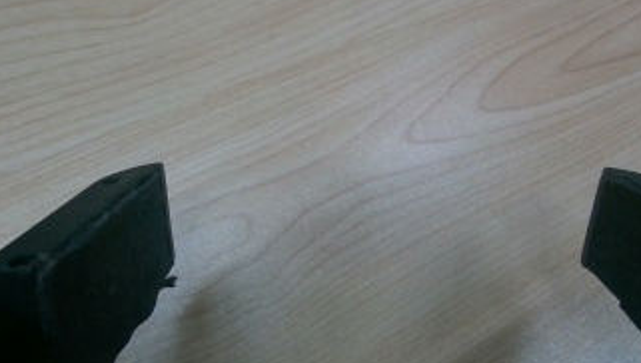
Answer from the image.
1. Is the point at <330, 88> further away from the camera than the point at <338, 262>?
Yep.
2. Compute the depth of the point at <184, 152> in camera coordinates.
Roughly 0.128 meters.
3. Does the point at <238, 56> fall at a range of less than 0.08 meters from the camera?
Nope.
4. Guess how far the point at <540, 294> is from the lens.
I'd say 0.109 meters.
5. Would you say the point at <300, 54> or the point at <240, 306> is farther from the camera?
The point at <300, 54> sits farther back.
